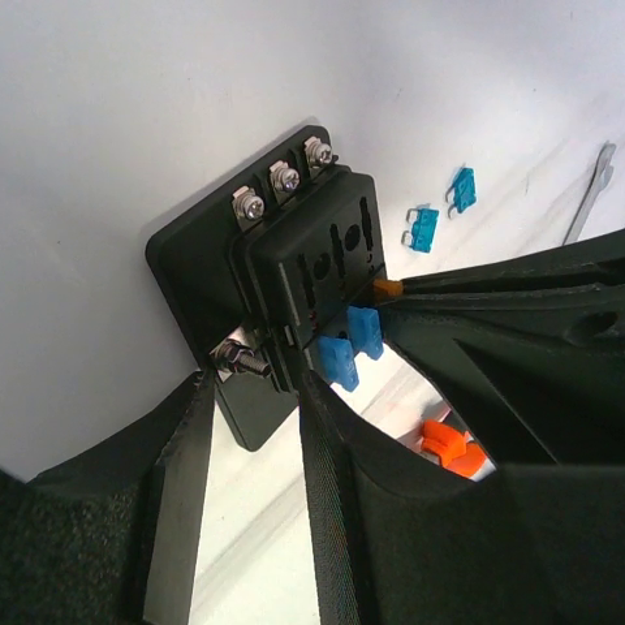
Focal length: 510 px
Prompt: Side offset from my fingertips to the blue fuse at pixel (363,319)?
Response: Right by 3.9 centimetres

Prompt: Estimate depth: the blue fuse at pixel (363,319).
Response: 15.1 centimetres

